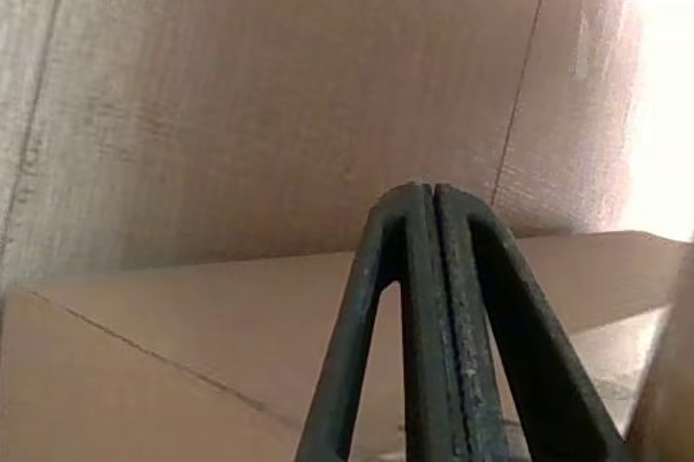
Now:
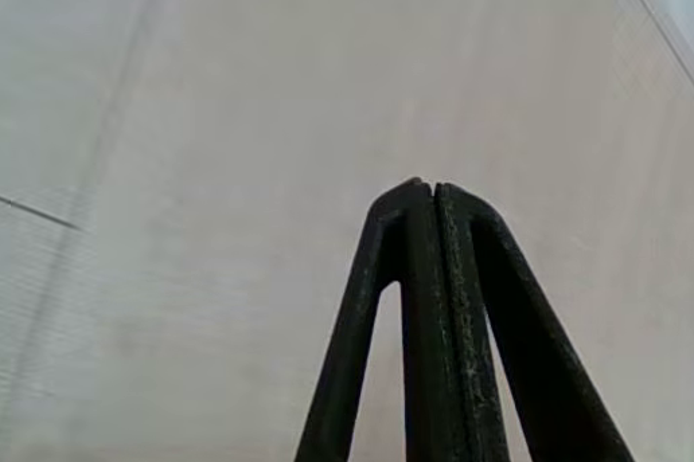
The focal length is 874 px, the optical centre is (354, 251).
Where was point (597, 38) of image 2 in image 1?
out of view
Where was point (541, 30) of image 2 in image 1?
out of view
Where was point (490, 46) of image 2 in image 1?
out of view
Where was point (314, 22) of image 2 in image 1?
out of view
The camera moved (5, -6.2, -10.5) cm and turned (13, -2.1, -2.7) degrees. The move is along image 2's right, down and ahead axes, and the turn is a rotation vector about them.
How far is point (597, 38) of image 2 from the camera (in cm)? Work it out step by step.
Match in image 1: out of view, so can't triangulate
Depth by eye ≈ 52.4 cm
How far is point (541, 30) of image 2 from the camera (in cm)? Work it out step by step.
Match in image 1: out of view, so can't triangulate
Depth by eye ≈ 46.9 cm
